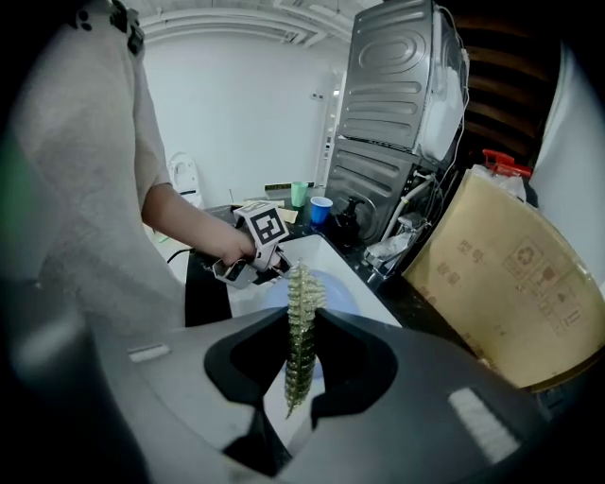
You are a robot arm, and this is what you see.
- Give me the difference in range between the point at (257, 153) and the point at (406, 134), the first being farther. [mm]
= 1414
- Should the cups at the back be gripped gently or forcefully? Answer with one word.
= Gently
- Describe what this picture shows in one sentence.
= A gripper holds a thin, rough-textured greenish item over a white sink with something round and blue in it, while a person in a light-coloured top works with another gripper nearby.
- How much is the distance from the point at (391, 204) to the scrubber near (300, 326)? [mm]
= 640
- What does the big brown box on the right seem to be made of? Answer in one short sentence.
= It seems to be made of cardboard.
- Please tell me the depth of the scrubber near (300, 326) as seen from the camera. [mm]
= 89
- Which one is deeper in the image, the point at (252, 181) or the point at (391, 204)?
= point at (252, 181)
